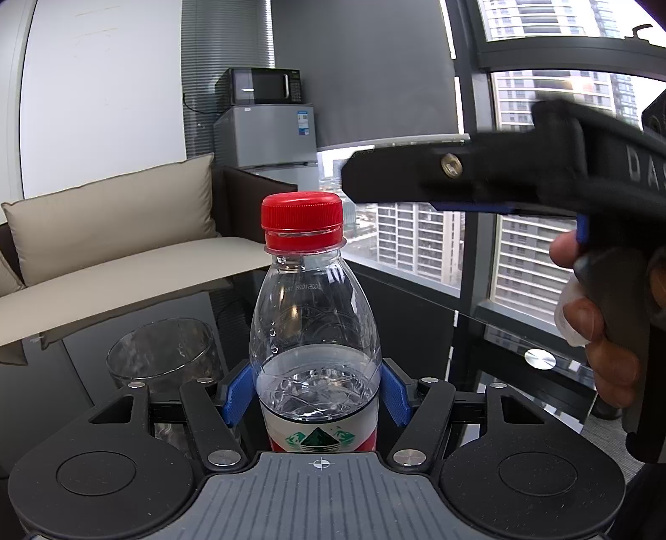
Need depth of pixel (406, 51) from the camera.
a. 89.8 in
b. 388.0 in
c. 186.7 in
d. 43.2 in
d
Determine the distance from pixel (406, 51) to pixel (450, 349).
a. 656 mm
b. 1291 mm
b
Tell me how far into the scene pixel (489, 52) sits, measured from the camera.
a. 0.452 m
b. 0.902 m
b
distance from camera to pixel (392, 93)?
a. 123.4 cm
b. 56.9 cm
a
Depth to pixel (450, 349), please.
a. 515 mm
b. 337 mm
b
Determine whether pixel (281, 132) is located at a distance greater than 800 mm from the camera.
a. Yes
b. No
a
